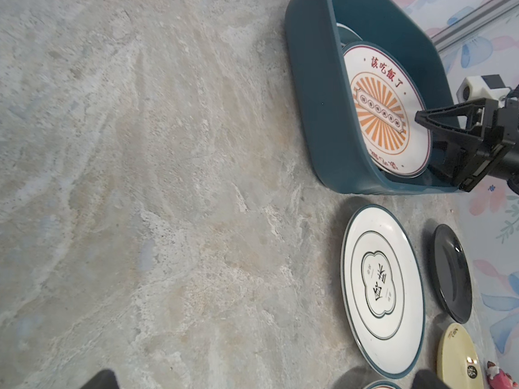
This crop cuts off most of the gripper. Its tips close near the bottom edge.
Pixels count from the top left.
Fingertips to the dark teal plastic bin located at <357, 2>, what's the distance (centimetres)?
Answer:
43.0 centimetres
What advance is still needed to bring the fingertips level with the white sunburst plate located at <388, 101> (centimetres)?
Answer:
37.1 centimetres
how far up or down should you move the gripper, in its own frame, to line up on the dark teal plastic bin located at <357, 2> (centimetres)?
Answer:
up by 13.4 centimetres
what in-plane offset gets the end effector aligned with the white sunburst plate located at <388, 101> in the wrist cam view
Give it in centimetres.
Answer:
right by 16.4 centimetres, then up by 2.4 centimetres
